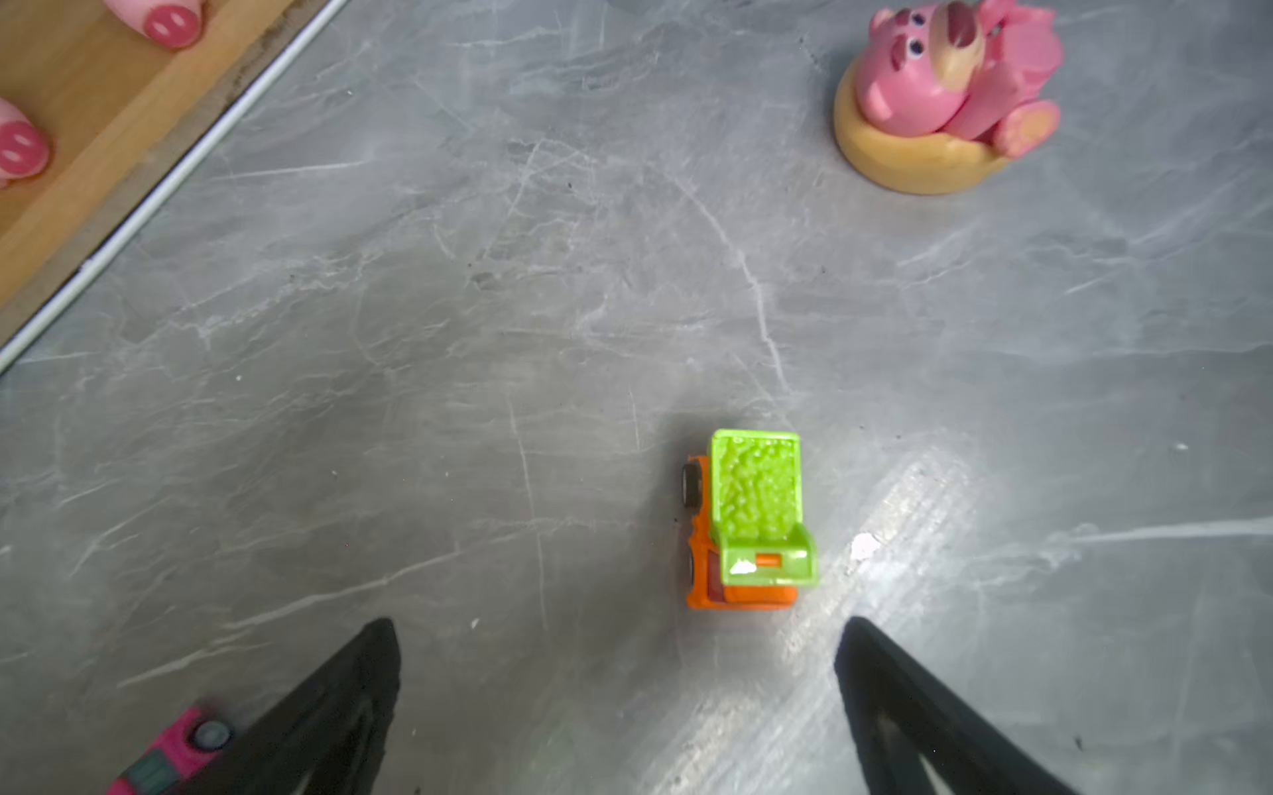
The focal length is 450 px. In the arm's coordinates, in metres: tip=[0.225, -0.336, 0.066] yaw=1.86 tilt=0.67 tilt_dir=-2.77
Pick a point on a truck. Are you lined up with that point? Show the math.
Truck: at (754, 524)
Where the gripper would land if lowered straight down: (627, 591)
Gap right in the picture ≈ 0.036 m
Gap up in the picture ≈ 0.022 m
Picture right, in the arm's axes = (cos(yaw), sin(yaw)) = (cos(1.86), sin(1.86)) = (-0.285, 0.958)
Picture up, in the arm's axes = (-sin(yaw), cos(yaw)) = (-0.958, -0.285)
Move = gap right × picture right + gap up × picture up = 0.036 × (-0.285, 0.958) + 0.022 × (-0.958, -0.285) = (-0.031, 0.028) m
Target = tip + move = (0.225, -0.336) + (-0.031, 0.028) = (0.194, -0.308) m
Distance to move = √((-0.031)² + 0.028²) = 0.042 m
Lined up (within 0.02 m)? 0.042 ≥ 0.02, so no
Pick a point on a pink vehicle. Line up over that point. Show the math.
Pink vehicle: at (173, 750)
Where the gripper would land if lowered straight down: (627, 591)
Gap right in the picture ≈ -0.135 m
Gap up in the picture ≈ -0.040 m
Picture right, in the arm's axes = (cos(yaw), sin(yaw)) = (cos(1.86), sin(1.86)) = (-0.285, 0.958)
Picture up, in the arm's axes = (-sin(yaw), cos(yaw)) = (-0.958, -0.285)
Move = gap right × picture right + gap up × picture up = -0.135 × (-0.285, 0.958) + (-0.040) × (-0.958, -0.285) = (0.077, -0.118) m
Target = tip + move = (0.225, -0.336) + (0.077, -0.118) = (0.302, -0.454) m
Distance to move = √(0.077² + (-0.118)²) = 0.141 m
Lined up before the move (within 0.02 m)? 0.141 ≥ 0.02, so no
